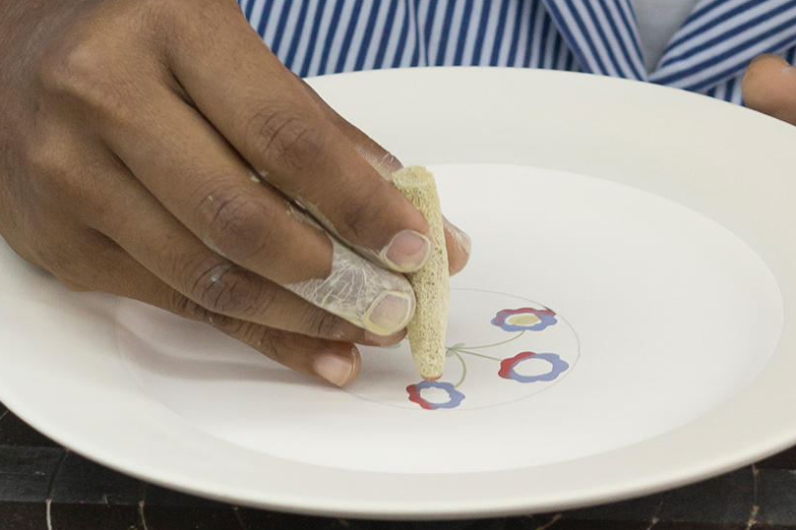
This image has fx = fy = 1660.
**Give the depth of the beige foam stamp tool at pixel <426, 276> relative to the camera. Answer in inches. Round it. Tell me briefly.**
Roughly 16 inches.

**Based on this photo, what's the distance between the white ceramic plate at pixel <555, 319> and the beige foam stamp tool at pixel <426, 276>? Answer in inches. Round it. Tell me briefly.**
2 inches

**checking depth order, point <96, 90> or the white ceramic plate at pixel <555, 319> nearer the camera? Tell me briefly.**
Closer: point <96, 90>

